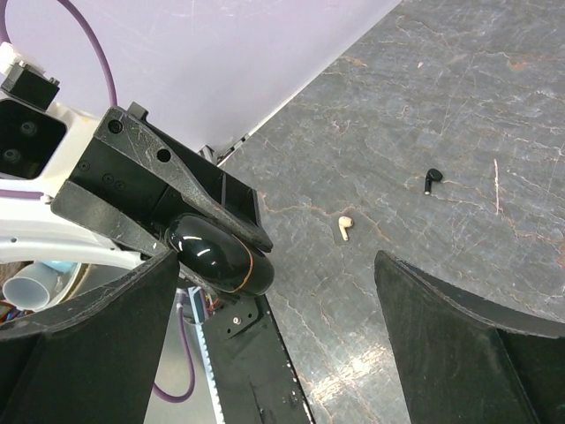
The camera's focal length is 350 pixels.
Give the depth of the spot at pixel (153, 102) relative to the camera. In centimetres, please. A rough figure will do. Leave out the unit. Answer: 63
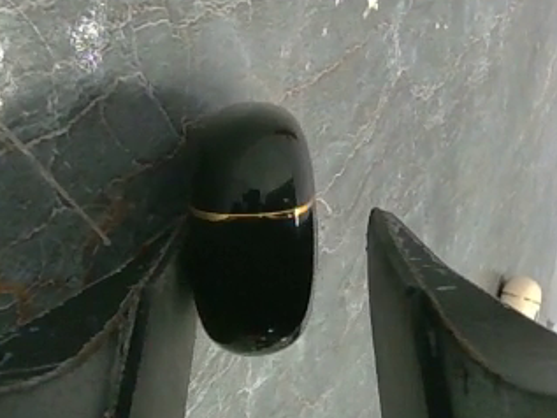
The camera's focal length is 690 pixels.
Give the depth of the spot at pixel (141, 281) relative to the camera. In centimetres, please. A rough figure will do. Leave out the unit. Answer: 11
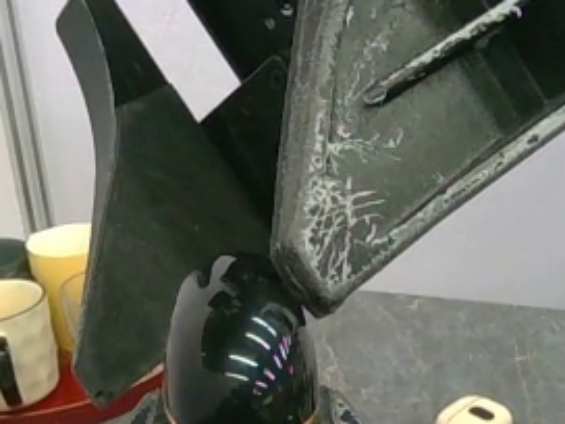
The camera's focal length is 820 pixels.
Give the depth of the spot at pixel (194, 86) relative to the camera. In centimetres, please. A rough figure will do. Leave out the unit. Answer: 90
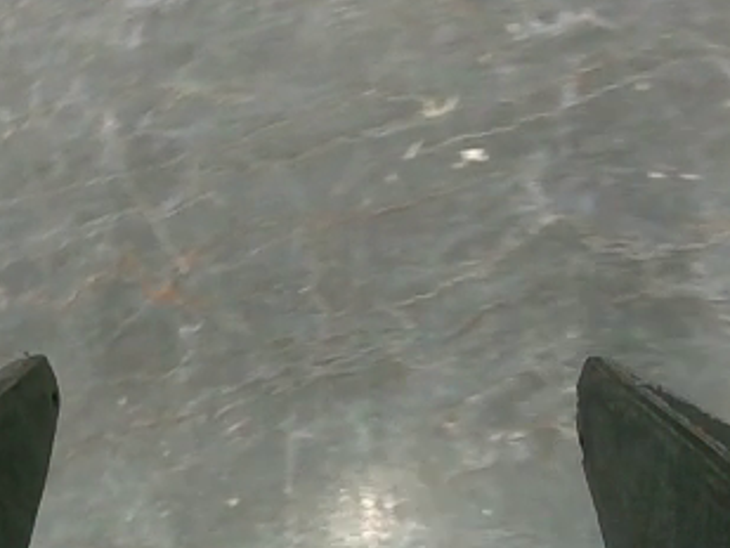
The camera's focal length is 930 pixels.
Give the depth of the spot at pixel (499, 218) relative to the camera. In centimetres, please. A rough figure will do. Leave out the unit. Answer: 33
